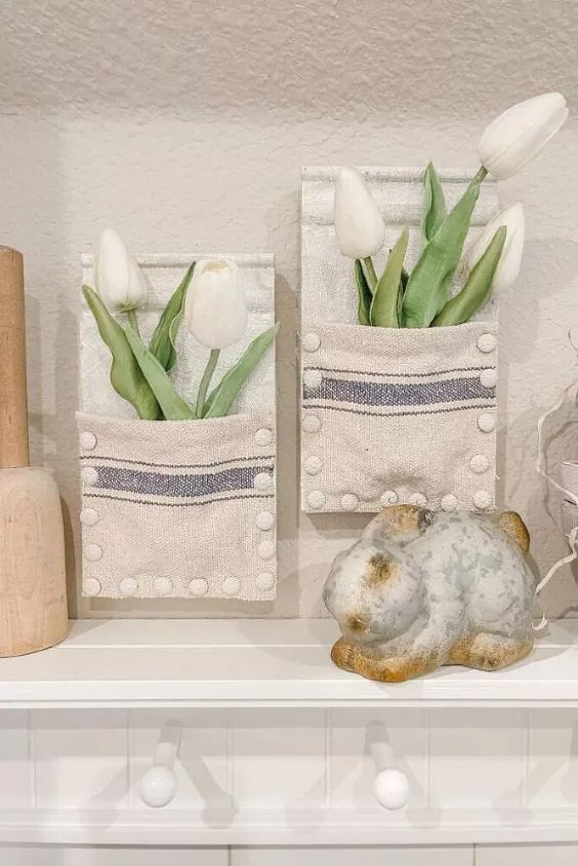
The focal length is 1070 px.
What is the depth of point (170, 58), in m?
0.72
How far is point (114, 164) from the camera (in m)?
0.76
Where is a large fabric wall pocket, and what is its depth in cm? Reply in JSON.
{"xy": [178, 429], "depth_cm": 71.0}
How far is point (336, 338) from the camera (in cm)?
72.1
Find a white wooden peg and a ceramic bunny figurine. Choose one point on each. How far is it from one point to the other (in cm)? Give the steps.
White wooden peg: pixel (162, 769), depth ≈ 66.7 cm
Ceramic bunny figurine: pixel (432, 593), depth ≈ 66.7 cm
Difference across the image ≈ 20.1 cm
Depth difference = 66.7 − 66.7 = 0.0 cm
Distance = √(difference across the image² + depth difference²) = √(20.1² + 0.0²) = 20.1 cm
